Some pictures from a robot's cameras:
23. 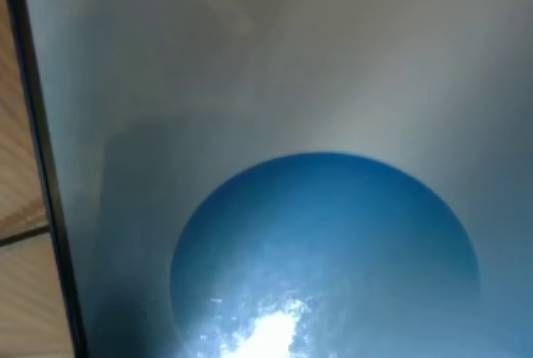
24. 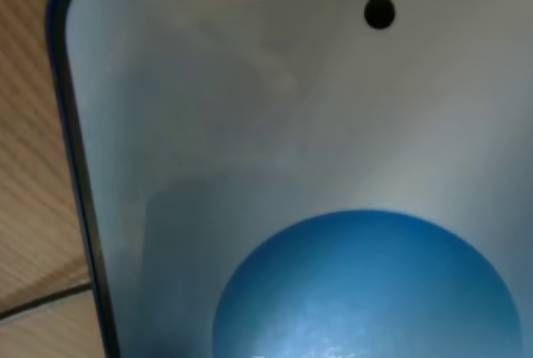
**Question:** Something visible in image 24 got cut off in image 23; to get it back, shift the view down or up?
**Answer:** Up

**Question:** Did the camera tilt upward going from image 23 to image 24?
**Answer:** Yes

